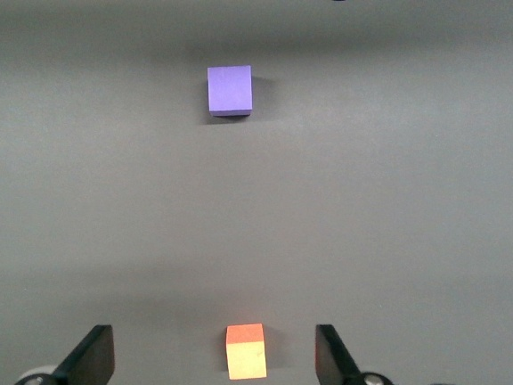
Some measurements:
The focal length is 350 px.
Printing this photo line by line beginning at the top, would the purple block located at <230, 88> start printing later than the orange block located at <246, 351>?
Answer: no
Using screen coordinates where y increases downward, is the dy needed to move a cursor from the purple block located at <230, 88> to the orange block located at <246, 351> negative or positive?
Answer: positive
